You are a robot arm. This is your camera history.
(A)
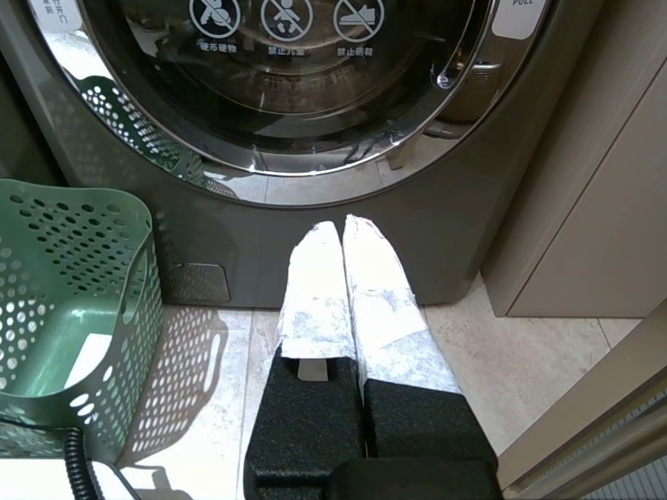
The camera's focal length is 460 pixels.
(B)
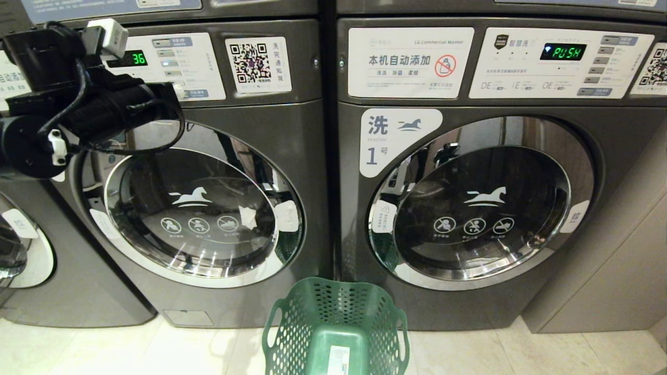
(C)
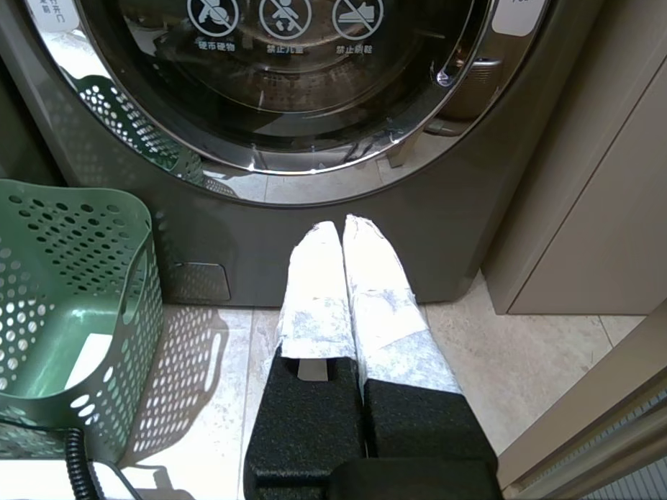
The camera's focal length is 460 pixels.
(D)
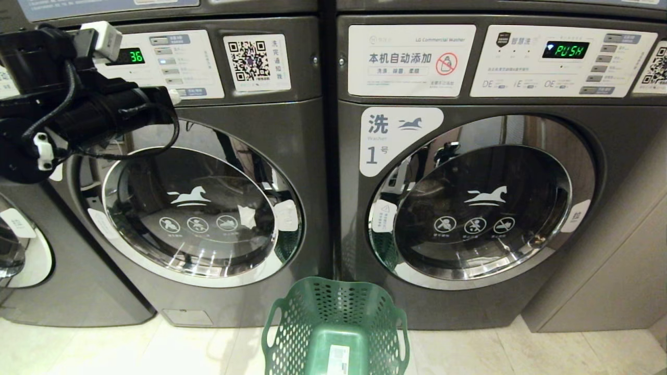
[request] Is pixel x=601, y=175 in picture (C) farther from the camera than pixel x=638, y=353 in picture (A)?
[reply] yes
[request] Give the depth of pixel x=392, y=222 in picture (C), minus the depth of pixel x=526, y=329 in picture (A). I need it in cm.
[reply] -18.9
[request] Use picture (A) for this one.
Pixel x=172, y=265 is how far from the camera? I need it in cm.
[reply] 78.3
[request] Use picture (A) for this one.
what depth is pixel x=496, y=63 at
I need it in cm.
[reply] 51.7
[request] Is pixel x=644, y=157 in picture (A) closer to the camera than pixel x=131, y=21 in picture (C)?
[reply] no
